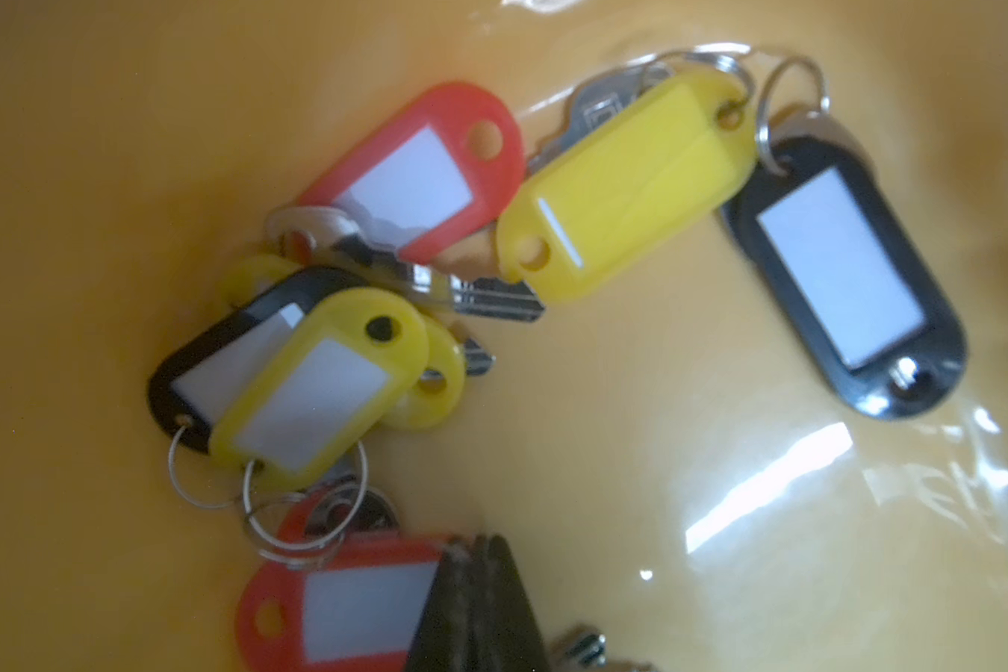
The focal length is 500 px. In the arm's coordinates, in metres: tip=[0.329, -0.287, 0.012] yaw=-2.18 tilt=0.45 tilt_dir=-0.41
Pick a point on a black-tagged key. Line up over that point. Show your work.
Black-tagged key: at (823, 240)
Going straight down, the gripper lands at: (475, 544)
Offset right in the image ≈ 0.058 m
Offset up in the image ≈ 0.056 m
Image right, in the arm's axes = (cos(yaw), sin(yaw)) = (cos(-2.18), sin(-2.18)) = (-0.572, -0.820)
Image up, in the arm's axes = (-sin(yaw), cos(yaw)) = (0.820, -0.572)
Move = offset right · image right + offset up · image up = 0.058 · (-0.572, -0.820) + 0.056 · (0.820, -0.572) = (0.013, -0.080) m
New position = tip + move = (0.329, -0.287) + (0.013, -0.080) = (0.342, -0.367) m
Length of the move = √(0.013² + (-0.080)²) = 0.081 m
Lined up to begin with (within 0.02 m)? 0.081 ≥ 0.02, so no
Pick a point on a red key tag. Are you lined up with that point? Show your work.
Red key tag: at (430, 178)
Going straight down, the gripper lands at: (475, 544)
Offset right in the image ≈ -0.006 m
Offset up in the image ≈ 0.066 m
Image right, in the arm's axes = (cos(yaw), sin(yaw)) = (cos(-2.18), sin(-2.18)) = (-0.572, -0.820)
Image up, in the arm's axes = (-sin(yaw), cos(yaw)) = (0.820, -0.572)
Move = offset right · image right + offset up · image up = -0.006 · (-0.572, -0.820) + 0.066 · (0.820, -0.572) = (0.058, -0.033) m
New position = tip + move = (0.329, -0.287) + (0.058, -0.033) = (0.387, -0.320) m
Length of the move = √(0.058² + (-0.033)²) = 0.067 m
Lined up (within 0.02 m)? 0.067 ≥ 0.02, so no
